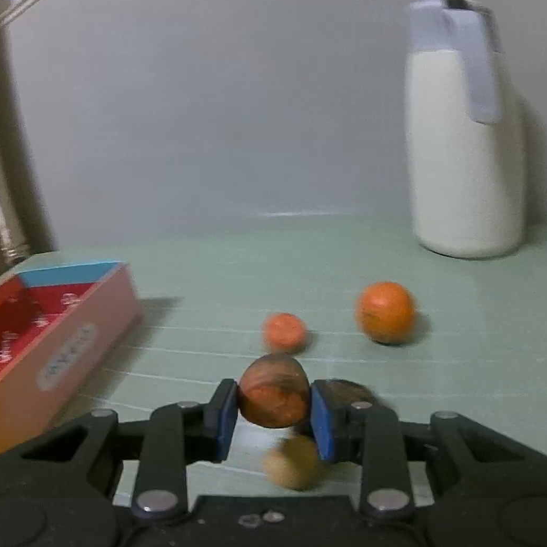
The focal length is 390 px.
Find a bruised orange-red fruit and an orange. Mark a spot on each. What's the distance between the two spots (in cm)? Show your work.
Bruised orange-red fruit: pixel (273, 397), depth ≈ 12.7 cm
Orange: pixel (285, 331), depth ≈ 27.9 cm
Offset in the image plane ≈ 1.2 cm
Depth offset = 27.9 − 12.7 = 15.2 cm
Total distance = √(offset in the image plane² + depth offset²) = √(1.2² + 15.2²) = 15.2 cm
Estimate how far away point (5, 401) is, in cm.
19.9
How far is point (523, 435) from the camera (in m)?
0.172
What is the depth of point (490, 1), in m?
0.323
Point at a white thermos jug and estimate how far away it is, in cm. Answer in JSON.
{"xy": [451, 195], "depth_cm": 34.5}
